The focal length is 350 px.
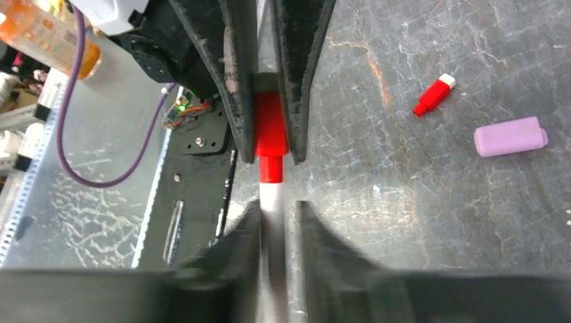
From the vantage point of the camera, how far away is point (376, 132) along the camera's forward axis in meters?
0.32

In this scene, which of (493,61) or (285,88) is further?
(493,61)

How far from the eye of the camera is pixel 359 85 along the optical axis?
344 mm

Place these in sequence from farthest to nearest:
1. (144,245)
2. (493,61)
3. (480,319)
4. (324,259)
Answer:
(144,245) → (493,61) → (324,259) → (480,319)

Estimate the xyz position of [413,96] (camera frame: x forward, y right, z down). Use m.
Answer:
(0.310, 0.115, -0.058)

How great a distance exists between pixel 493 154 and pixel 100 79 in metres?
0.63

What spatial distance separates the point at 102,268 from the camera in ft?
1.45

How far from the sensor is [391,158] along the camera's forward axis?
0.986 feet

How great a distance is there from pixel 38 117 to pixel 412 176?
2.346ft

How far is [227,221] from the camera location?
36.8 centimetres

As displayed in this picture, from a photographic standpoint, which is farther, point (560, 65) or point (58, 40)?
point (58, 40)

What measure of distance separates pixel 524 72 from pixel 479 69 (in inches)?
1.28

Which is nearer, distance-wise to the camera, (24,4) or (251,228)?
(251,228)

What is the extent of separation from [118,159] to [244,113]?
18.12 inches

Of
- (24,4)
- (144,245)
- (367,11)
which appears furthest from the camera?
(24,4)

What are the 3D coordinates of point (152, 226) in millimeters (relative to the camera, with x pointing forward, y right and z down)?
(420, -162, 80)

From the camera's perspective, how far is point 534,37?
27.5 centimetres

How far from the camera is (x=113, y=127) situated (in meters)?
0.55

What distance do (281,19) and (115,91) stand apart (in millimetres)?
575

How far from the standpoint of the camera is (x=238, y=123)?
11.8 centimetres

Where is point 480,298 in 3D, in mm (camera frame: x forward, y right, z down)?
(33, 19, 13)

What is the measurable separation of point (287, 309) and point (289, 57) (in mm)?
92

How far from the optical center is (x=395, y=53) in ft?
1.10
